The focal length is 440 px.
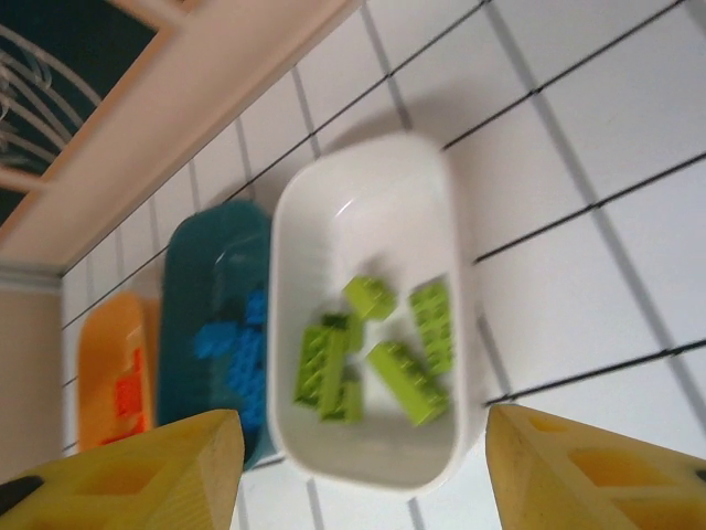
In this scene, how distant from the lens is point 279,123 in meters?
0.49

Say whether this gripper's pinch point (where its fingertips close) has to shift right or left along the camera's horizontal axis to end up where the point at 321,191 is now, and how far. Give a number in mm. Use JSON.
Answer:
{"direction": "left", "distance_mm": 29}

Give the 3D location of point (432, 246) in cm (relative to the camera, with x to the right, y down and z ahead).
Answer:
(6.5, -1.8, 35.2)

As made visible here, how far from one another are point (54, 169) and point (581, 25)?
0.65 m

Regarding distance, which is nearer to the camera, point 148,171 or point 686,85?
point 686,85

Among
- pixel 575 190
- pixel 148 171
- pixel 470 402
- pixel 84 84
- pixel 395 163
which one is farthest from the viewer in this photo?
pixel 148 171

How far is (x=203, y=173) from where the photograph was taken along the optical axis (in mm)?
566

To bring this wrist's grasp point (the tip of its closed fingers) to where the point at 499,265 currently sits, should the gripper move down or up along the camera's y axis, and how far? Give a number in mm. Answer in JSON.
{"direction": "up", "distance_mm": 37}

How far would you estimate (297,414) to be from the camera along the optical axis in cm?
35.2

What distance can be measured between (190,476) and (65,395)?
2.651 feet

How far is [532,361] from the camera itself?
0.970 feet

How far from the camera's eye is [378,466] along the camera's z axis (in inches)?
12.94

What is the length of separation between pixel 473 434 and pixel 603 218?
0.16m

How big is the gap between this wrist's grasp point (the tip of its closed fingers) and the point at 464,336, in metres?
0.19

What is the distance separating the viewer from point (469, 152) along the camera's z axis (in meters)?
0.35

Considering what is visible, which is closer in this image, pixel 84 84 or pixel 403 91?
pixel 403 91

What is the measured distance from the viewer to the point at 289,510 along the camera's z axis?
40.0 cm

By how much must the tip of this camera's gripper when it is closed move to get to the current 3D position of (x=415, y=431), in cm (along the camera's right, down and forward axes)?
(4.7, 9.1, 24.5)

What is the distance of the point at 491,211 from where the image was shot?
329 mm

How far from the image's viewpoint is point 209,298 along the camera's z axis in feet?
1.64

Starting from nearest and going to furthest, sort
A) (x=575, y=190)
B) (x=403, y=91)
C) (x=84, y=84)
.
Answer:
1. (x=575, y=190)
2. (x=403, y=91)
3. (x=84, y=84)

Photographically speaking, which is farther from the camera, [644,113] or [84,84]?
[84,84]

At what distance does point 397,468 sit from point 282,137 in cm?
35.3

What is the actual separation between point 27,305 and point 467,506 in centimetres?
83.1

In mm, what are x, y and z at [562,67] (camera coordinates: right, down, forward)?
(152, -146, 313)

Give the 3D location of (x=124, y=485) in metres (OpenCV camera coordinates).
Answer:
(-0.038, 0.036, 0.072)

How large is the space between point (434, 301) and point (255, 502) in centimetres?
27.5
